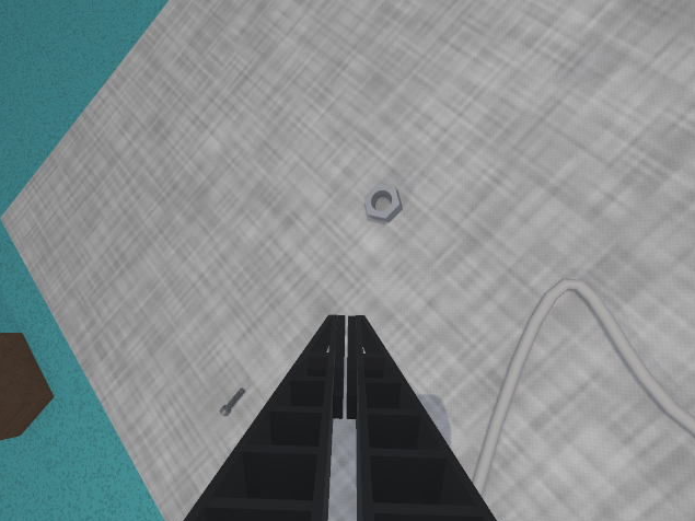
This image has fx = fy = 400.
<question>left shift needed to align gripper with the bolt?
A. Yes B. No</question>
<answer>A</answer>
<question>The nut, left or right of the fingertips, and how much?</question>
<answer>0.018 m right.</answer>
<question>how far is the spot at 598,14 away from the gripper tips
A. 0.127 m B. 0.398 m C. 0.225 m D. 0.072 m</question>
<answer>C</answer>
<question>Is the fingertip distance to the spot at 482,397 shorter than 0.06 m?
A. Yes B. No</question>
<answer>B</answer>
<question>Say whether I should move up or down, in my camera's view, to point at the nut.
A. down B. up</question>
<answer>B</answer>
